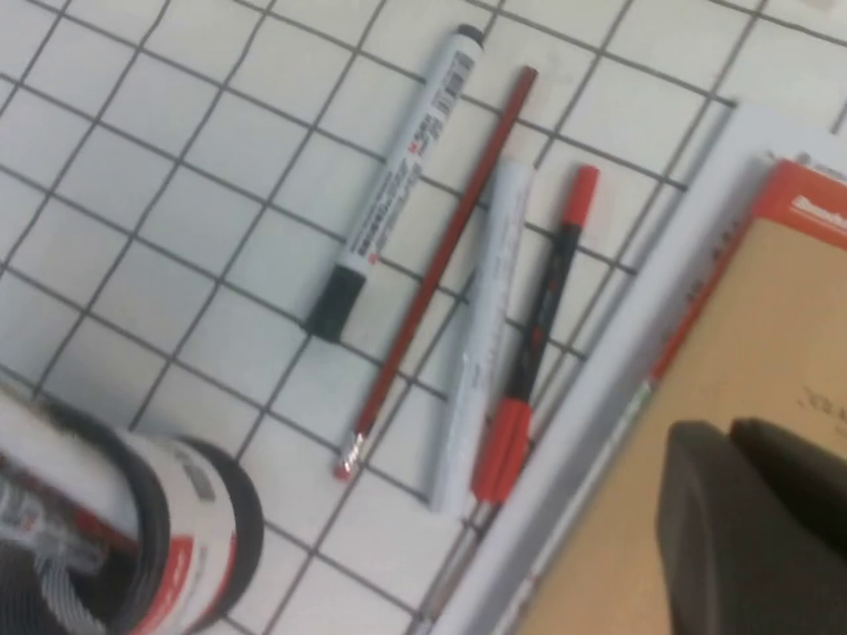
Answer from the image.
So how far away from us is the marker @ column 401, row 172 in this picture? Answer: 34.1 centimetres
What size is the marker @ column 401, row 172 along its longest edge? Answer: 14.9 centimetres
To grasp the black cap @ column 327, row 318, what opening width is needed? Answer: 1.3 centimetres
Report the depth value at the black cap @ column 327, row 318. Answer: 32.6 centimetres
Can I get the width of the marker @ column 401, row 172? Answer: 1.6 centimetres
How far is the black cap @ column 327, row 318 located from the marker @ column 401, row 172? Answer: 7.1 centimetres
